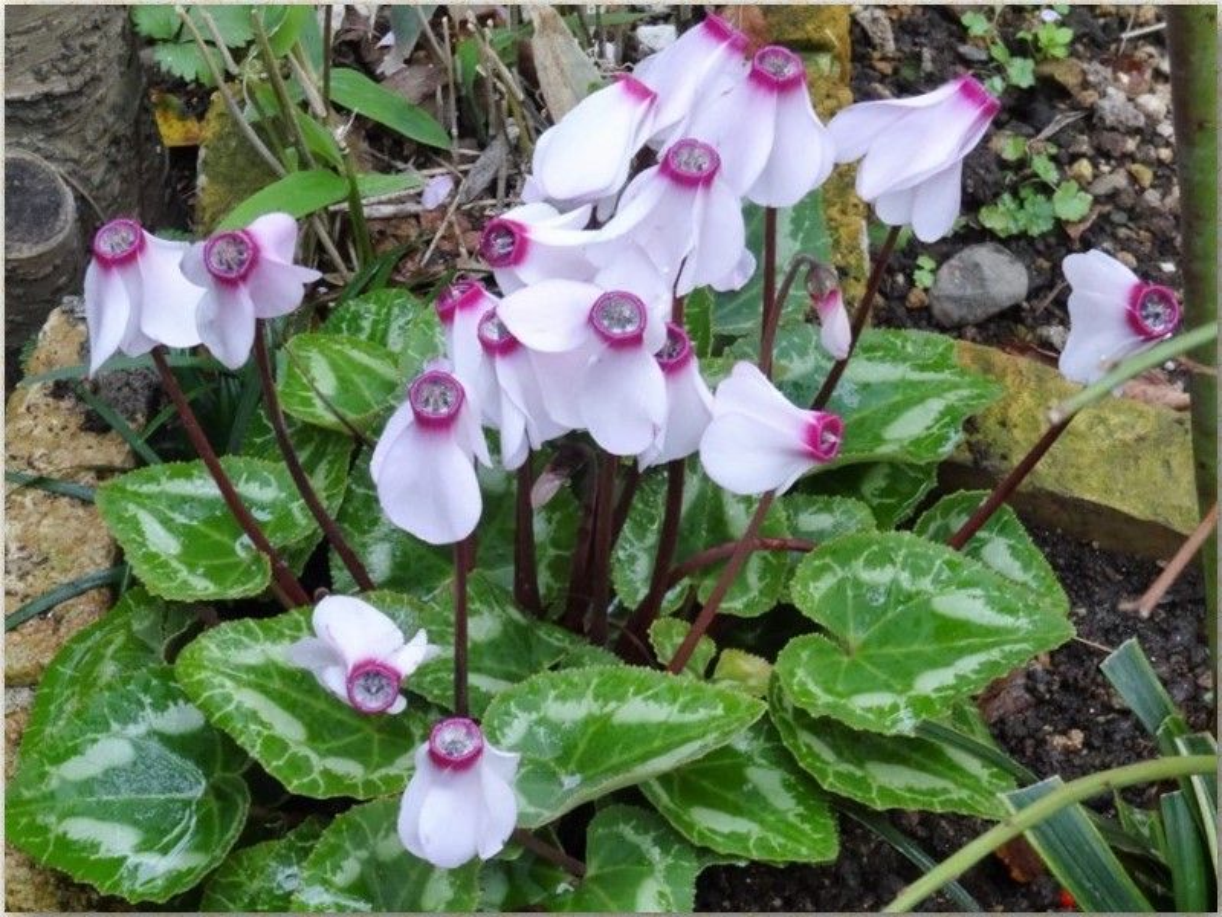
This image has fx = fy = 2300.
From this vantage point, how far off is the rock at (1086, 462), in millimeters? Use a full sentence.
From the lens, the rock at (1086, 462) is about 1135 millimeters away.
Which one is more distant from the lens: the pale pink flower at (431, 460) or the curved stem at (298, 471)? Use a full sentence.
Given the pale pink flower at (431, 460) and the curved stem at (298, 471), the farther one from the lens is the curved stem.
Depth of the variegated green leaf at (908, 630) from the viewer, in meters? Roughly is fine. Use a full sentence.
In camera coordinates, the variegated green leaf at (908, 630) has a depth of 0.96 meters.
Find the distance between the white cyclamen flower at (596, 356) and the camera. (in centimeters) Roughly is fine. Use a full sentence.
Measured from the camera, the white cyclamen flower at (596, 356) is 81 centimeters away.
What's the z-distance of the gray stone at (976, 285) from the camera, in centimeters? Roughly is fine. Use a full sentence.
The range from the camera to the gray stone at (976, 285) is 129 centimeters.
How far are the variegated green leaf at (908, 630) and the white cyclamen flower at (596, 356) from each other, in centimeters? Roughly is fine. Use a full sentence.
The segment joining the variegated green leaf at (908, 630) and the white cyclamen flower at (596, 356) has a length of 23 centimeters.
